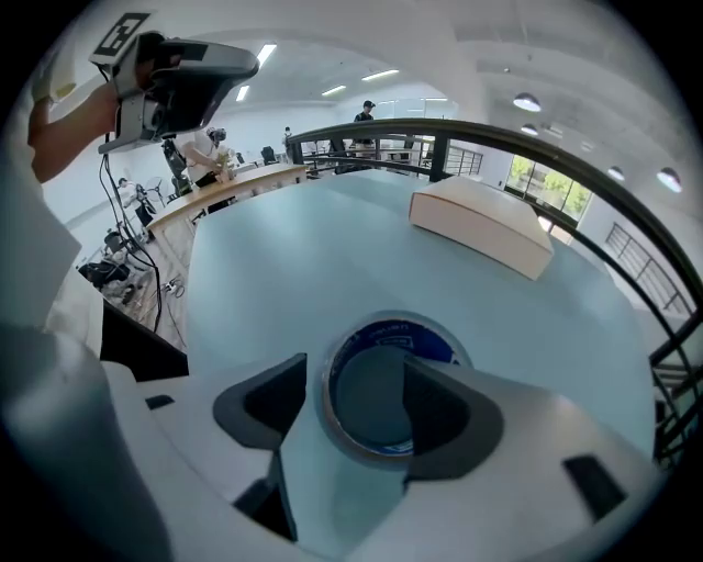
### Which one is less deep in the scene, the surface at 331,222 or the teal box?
not in this picture

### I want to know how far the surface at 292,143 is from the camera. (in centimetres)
131.6 centimetres

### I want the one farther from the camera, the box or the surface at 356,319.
the box

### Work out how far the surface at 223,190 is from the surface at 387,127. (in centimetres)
103.7 centimetres

